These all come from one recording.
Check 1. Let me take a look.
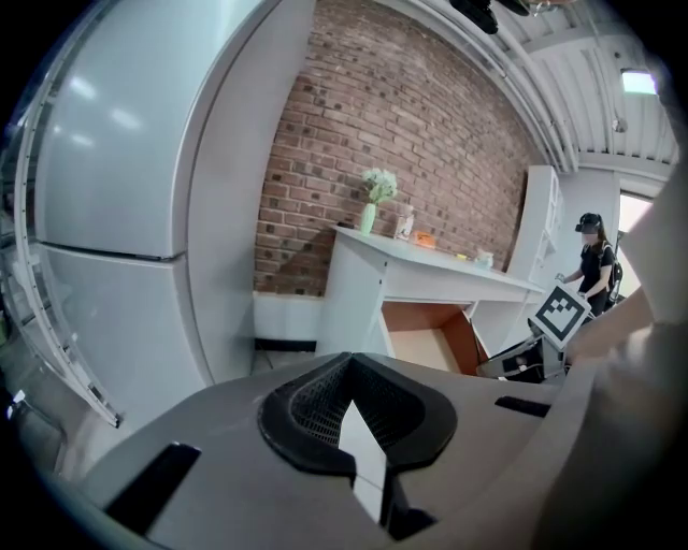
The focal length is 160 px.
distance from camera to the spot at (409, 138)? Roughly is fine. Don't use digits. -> sixty-nine centimetres
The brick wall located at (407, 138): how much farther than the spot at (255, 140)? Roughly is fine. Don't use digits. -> thirty-six centimetres
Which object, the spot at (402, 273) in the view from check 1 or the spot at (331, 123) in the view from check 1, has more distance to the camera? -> the spot at (331, 123) in the view from check 1
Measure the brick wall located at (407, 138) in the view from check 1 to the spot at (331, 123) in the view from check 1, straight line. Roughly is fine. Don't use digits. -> forty-one centimetres
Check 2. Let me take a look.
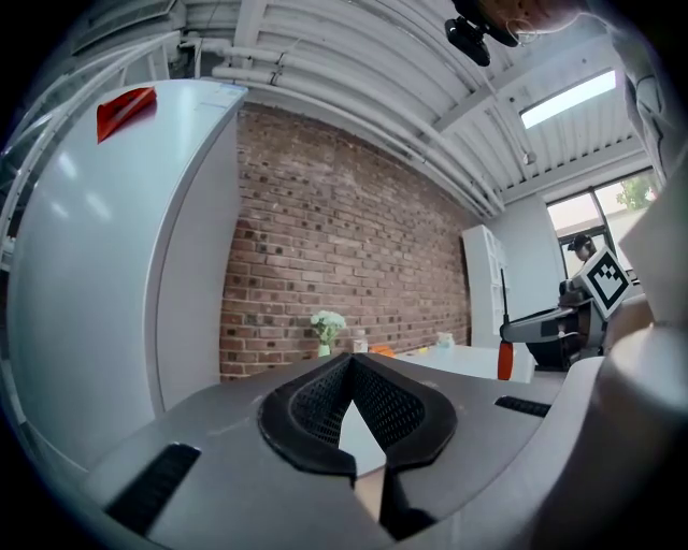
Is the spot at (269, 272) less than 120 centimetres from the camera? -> yes
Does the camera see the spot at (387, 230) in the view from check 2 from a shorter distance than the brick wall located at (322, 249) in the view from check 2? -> no
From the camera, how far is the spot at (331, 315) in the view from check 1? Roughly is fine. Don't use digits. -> sixty-two centimetres
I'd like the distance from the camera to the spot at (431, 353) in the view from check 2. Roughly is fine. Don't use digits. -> ninety-four centimetres
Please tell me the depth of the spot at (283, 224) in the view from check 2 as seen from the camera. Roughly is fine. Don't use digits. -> eighty-two centimetres
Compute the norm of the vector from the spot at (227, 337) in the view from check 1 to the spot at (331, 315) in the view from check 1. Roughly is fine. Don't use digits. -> thirty-six centimetres
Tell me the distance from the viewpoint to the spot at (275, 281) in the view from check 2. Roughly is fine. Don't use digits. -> seventy-five centimetres
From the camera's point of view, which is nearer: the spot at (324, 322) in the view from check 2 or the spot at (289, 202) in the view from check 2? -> the spot at (324, 322) in the view from check 2
